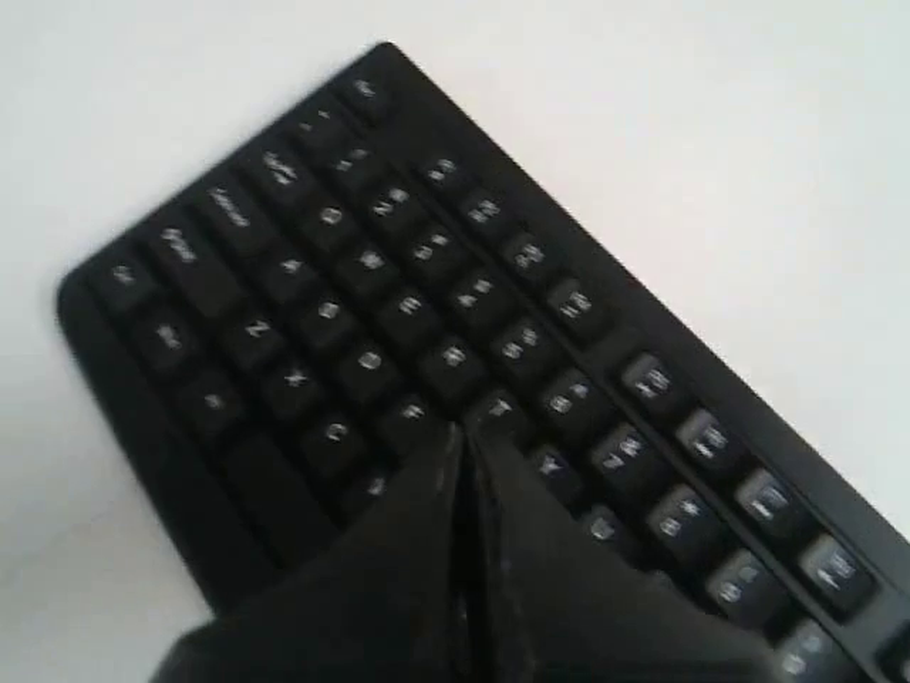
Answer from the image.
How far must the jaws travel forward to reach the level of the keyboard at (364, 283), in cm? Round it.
Around 9 cm
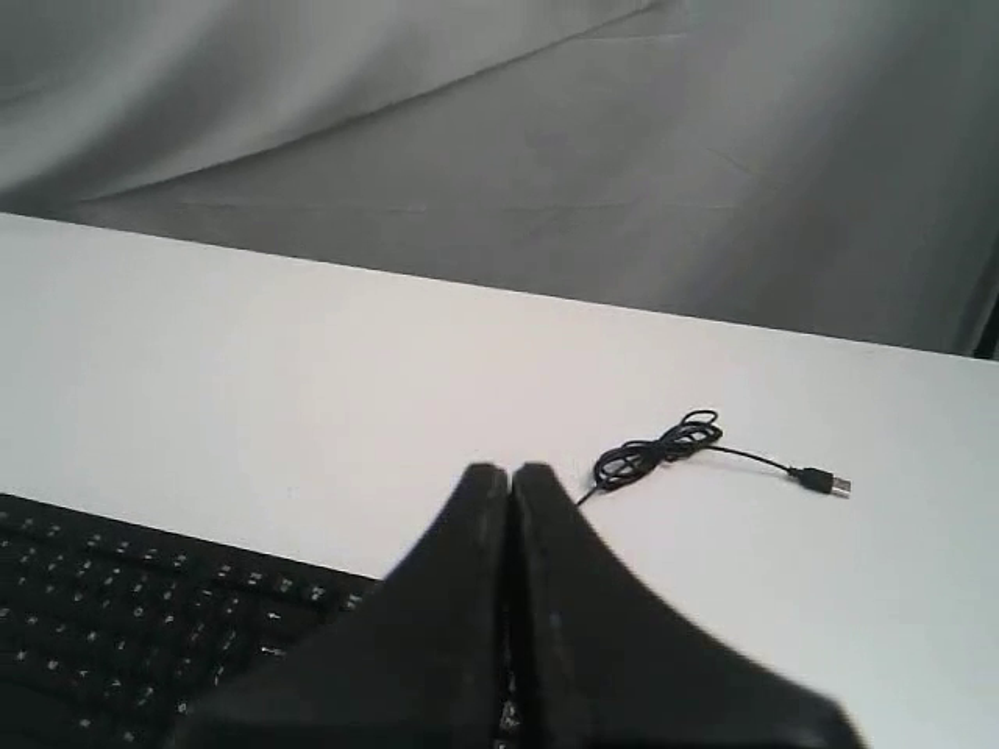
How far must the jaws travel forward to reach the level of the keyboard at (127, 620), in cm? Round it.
Around 24 cm
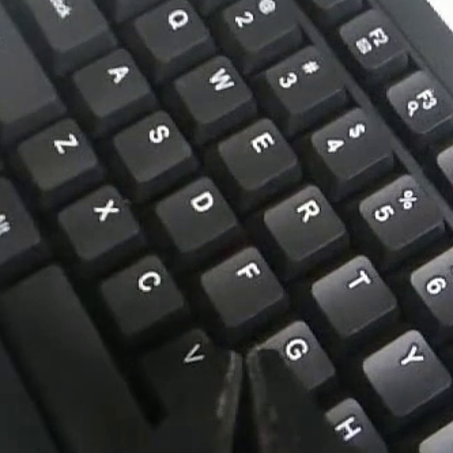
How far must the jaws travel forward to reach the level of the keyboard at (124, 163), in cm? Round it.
Around 5 cm
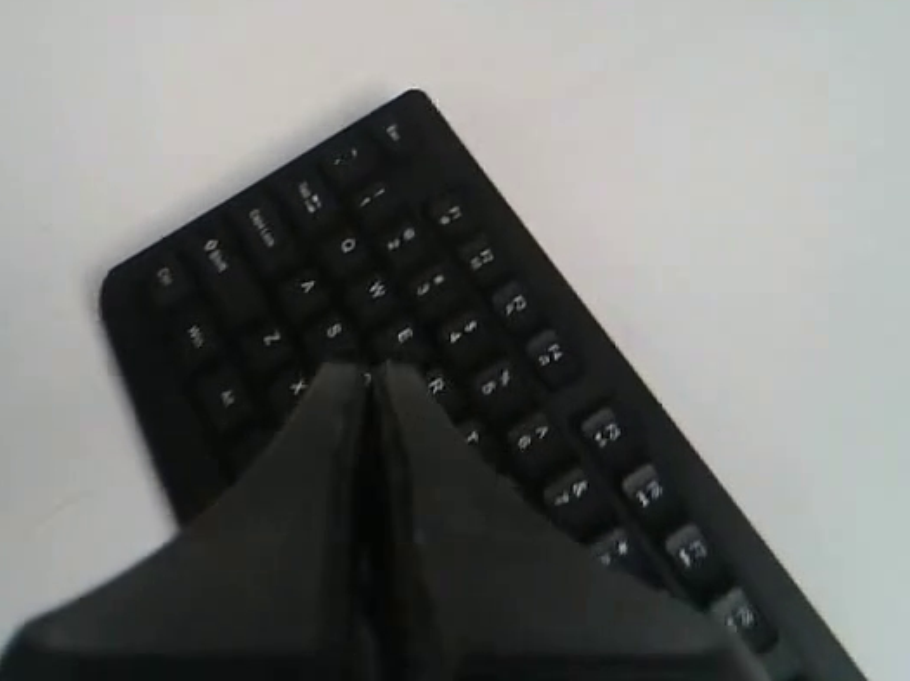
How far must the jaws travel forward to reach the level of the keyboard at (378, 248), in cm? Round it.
Around 17 cm
